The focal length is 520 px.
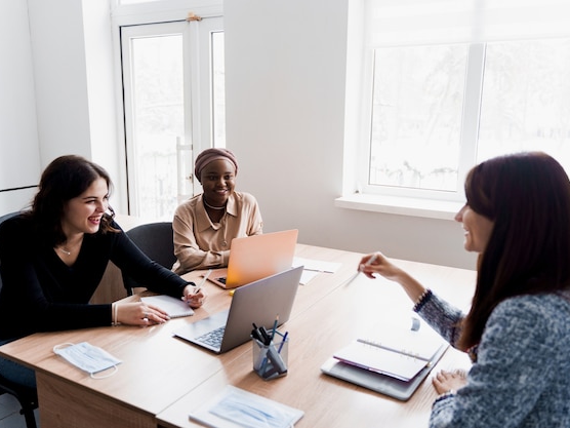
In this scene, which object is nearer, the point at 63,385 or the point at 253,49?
the point at 63,385

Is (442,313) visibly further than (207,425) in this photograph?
Yes

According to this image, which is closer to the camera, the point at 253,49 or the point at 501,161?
the point at 501,161

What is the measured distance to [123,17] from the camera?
13.4 feet

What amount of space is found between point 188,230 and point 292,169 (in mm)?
1183

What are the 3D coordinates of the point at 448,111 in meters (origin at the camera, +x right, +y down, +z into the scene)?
(0.98, -0.61, 3.15)

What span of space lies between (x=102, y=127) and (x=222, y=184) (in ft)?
7.26

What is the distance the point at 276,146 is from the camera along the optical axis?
342 cm

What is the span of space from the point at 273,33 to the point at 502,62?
1367 mm

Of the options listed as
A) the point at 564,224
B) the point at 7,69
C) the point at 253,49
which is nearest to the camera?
the point at 564,224

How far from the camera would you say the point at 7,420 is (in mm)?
2309

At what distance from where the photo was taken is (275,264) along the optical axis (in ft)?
6.77

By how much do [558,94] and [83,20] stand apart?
3291 millimetres

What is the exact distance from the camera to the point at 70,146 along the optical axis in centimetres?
422

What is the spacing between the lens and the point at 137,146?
14.1ft

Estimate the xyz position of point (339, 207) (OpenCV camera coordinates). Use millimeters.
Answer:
(344, -39, 3298)

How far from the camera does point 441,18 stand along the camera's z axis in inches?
118

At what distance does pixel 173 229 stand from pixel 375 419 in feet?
4.71

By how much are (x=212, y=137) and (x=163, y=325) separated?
7.88ft

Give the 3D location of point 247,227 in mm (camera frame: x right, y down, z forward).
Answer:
(-183, 65, 2554)

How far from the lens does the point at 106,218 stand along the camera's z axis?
1.99 m

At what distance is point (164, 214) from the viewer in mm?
4299

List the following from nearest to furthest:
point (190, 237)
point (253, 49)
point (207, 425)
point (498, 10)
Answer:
point (207, 425), point (190, 237), point (498, 10), point (253, 49)
